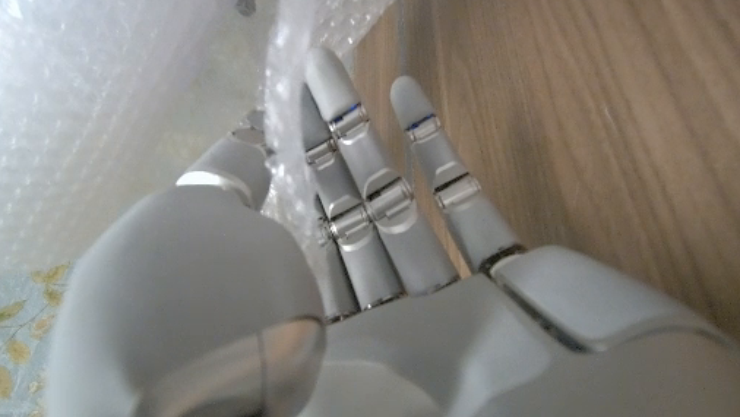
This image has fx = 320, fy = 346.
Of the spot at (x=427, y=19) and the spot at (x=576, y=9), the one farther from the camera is the spot at (x=427, y=19).
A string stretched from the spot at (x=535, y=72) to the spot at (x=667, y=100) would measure 0.076 m.
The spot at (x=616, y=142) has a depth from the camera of 0.146 m.
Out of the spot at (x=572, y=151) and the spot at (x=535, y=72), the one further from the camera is the spot at (x=535, y=72).
